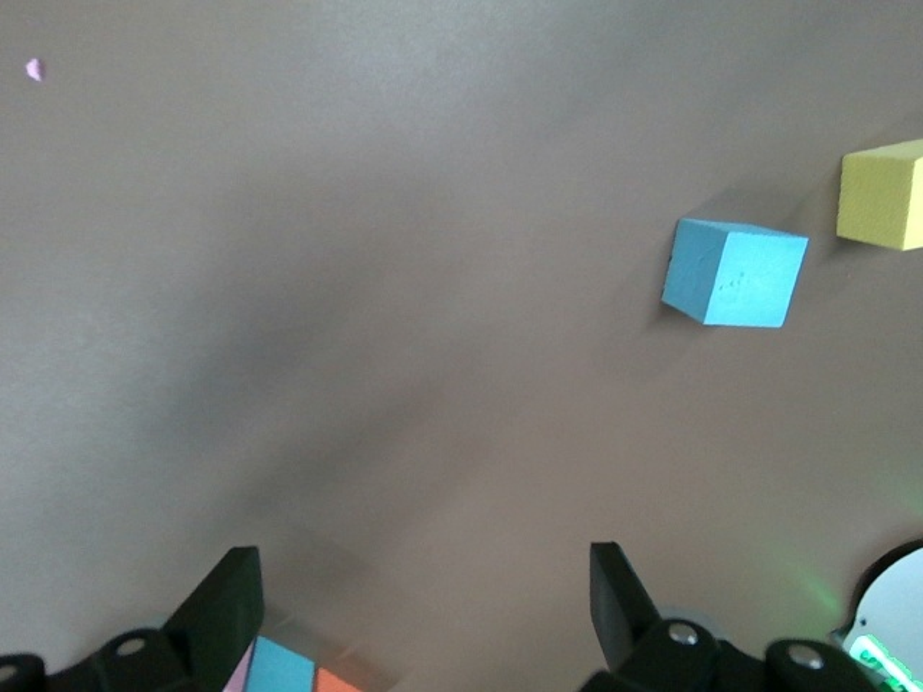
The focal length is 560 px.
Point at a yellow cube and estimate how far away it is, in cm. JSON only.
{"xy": [883, 195], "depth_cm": 37.3}
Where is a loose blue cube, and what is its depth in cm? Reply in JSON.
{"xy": [736, 273], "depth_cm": 35.5}
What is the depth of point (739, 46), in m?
0.358
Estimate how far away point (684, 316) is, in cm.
42.4
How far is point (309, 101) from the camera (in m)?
0.329
